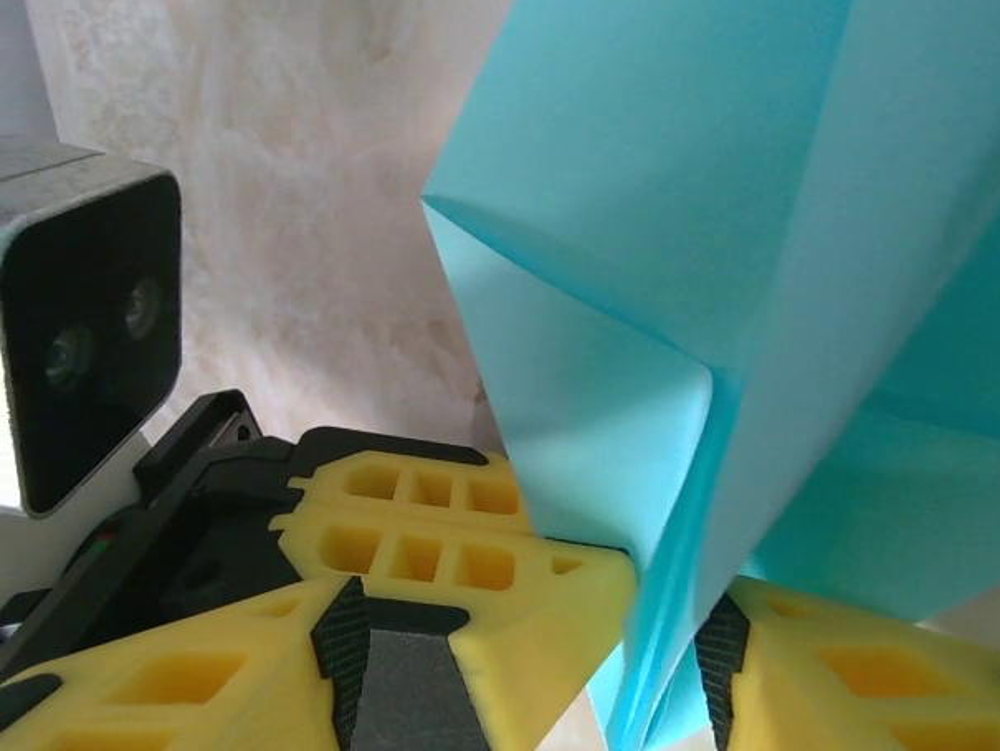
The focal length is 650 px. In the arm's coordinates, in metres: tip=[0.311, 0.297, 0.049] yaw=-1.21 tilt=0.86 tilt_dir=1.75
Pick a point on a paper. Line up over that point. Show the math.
Paper: at (695, 189)
Where the gripper would land: (661, 530)
Gap right in the image ≈ 0.004 m
Gap up in the image ≈ 0.057 m
Image right, in the arm's axes = (cos(yaw), sin(yaw)) = (cos(-1.21), sin(-1.21)) = (0.353, -0.936)
Image up, in the arm's axes = (-sin(yaw), cos(yaw)) = (0.936, 0.353)
Move = gap right × image right + gap up × image up = 0.004 × (0.353, -0.936) + 0.057 × (0.936, 0.353) = (0.055, 0.016) m
Goal = tip + move = (0.311, 0.297) + (0.055, 0.016) = (0.366, 0.313) m
Distance to move = √(0.055² + 0.016²) = 0.057 m
Lined up before moving (within 0.02 m)? 0.057 ≥ 0.02, so no
